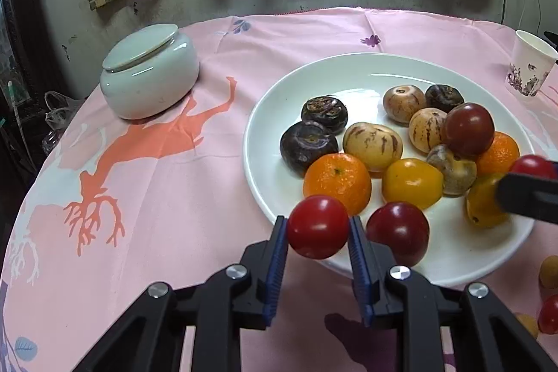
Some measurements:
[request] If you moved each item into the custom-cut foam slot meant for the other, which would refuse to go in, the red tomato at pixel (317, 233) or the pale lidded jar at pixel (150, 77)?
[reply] the pale lidded jar
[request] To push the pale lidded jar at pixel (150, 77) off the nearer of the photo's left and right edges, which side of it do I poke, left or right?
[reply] right
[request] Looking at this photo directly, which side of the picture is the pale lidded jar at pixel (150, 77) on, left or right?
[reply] left
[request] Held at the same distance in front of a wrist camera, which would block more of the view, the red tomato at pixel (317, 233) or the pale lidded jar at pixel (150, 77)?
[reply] the pale lidded jar
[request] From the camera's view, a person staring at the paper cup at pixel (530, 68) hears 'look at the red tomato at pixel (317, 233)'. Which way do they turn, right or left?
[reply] left
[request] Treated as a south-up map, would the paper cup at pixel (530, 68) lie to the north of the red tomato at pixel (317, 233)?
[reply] no
